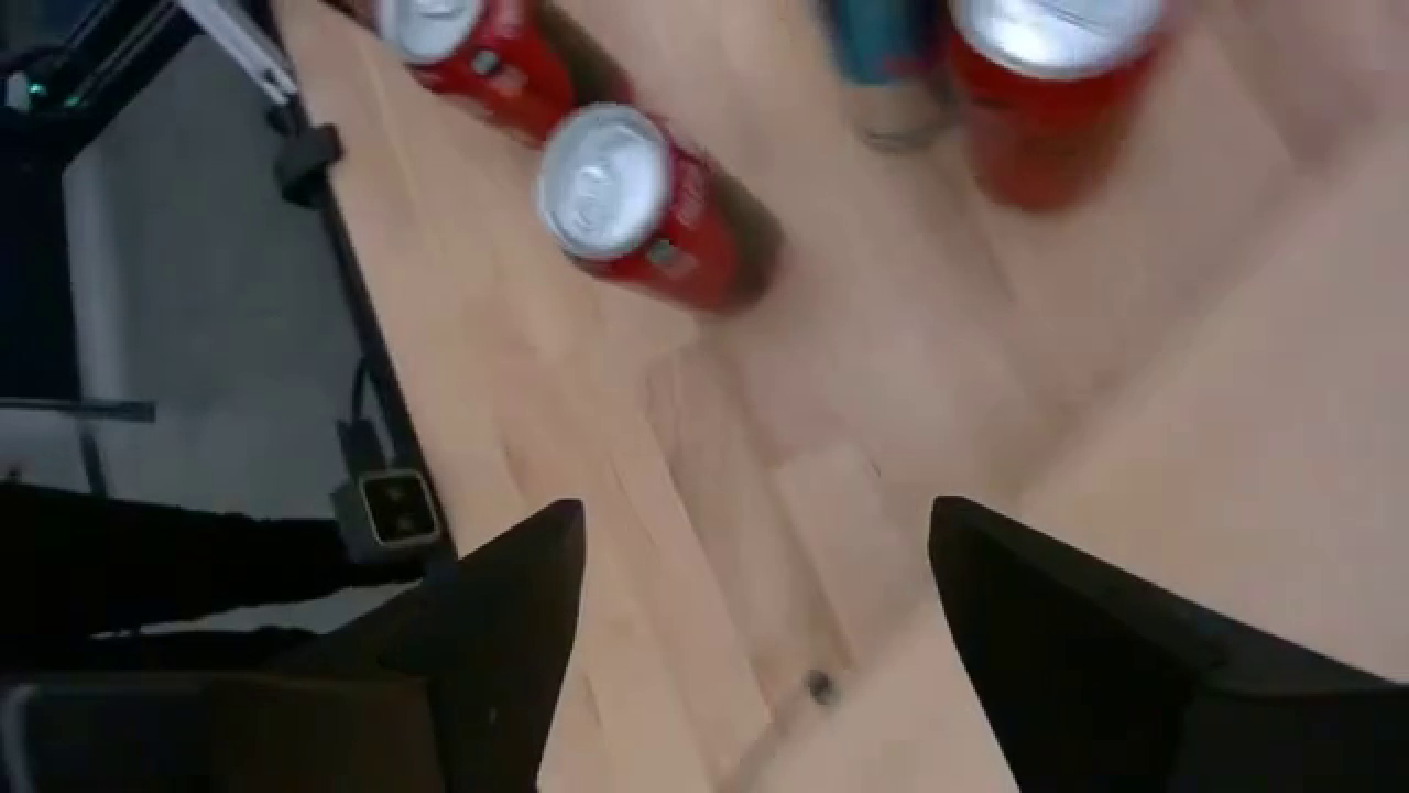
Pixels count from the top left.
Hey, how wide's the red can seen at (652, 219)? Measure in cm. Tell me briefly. Best guess: 5.7 centimetres.
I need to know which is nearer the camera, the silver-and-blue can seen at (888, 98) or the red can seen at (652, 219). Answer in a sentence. I'd say the red can.
